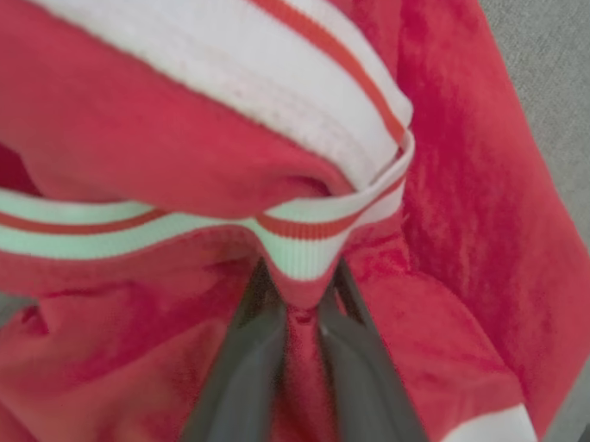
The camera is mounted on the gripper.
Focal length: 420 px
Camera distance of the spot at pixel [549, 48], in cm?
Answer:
15.9
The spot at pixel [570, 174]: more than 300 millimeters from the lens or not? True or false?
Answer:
False.
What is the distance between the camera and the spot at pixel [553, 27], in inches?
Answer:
6.2
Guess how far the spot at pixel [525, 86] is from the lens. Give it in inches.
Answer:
6.2
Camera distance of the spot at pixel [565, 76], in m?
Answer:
0.161
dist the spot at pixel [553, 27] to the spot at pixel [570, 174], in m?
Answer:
0.059
